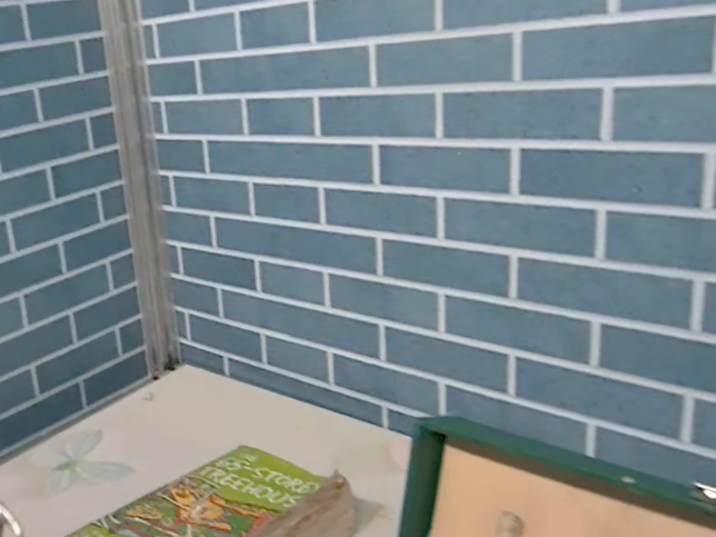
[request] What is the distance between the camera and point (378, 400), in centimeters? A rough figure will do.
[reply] 79
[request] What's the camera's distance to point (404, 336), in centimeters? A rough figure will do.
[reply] 75
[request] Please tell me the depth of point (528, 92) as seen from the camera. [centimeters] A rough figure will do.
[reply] 63
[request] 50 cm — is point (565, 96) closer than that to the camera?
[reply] No
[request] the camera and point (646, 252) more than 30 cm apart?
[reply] Yes
